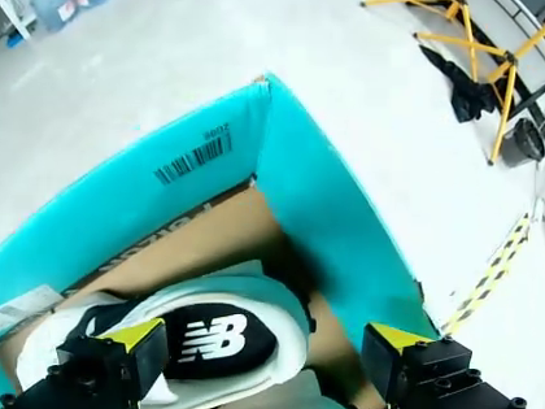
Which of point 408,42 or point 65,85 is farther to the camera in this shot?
point 408,42

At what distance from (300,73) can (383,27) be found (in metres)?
0.794

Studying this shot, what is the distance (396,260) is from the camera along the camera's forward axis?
3.97 inches

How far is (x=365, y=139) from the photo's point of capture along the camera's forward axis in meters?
1.168

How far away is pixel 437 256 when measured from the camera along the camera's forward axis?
107.6 cm

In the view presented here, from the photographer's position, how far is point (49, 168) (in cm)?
99.8

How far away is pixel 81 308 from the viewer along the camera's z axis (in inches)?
7.86

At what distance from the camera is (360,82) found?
125.0cm

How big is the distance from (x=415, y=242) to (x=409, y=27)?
1484mm

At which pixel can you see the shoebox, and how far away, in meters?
(240, 151), 0.161 meters

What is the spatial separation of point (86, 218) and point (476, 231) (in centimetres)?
153.7

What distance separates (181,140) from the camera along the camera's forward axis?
0.376ft

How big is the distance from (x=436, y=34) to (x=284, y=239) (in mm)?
2176

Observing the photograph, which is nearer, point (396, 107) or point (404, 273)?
point (404, 273)

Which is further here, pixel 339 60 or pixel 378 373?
pixel 339 60

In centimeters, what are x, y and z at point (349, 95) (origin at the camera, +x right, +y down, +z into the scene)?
(37.0, -53.1, 122.1)

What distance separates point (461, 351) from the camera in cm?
6.2

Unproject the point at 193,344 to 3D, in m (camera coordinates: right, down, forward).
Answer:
(-0.058, 0.102, 0.177)
